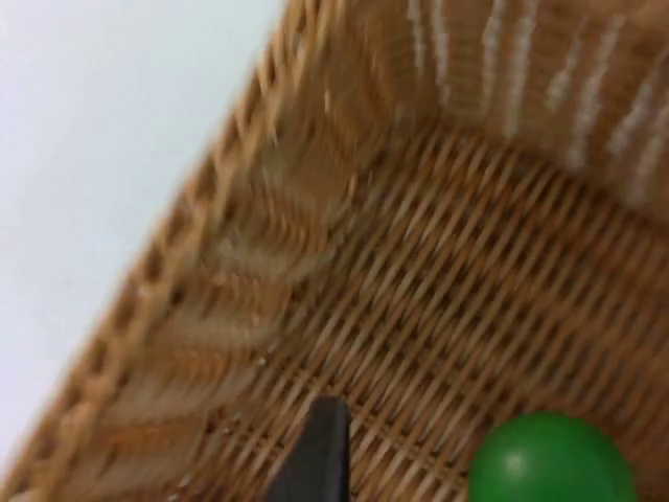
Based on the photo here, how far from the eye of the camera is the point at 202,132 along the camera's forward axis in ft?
0.754

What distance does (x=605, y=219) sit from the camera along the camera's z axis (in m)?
0.204

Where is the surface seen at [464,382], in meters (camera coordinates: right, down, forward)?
(0.041, 0.035, 0.198)

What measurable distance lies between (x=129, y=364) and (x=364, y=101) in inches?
3.90

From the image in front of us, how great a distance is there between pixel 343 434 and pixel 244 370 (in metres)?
0.106

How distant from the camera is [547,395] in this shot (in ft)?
0.644

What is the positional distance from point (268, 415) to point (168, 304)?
5.9 centimetres

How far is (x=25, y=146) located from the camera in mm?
233

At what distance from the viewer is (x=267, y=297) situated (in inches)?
7.60

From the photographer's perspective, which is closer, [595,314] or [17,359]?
[595,314]

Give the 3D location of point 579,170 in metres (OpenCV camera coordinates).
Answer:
(0.079, -0.031, 0.205)

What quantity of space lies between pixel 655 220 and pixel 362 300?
0.096 m

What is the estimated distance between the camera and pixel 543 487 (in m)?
0.173

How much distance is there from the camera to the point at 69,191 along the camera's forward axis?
229 mm

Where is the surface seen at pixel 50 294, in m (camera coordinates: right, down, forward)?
(-0.099, 0.009, 0.224)

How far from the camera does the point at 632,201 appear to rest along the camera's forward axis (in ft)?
0.665

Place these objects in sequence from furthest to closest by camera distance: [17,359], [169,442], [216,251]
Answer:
[17,359] > [169,442] > [216,251]

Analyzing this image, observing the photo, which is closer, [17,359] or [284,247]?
[284,247]

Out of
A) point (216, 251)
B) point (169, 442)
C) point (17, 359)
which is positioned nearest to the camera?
point (216, 251)

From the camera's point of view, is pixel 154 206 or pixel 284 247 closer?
pixel 284 247

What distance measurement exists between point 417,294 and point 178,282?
0.080 metres

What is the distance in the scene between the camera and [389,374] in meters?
0.201
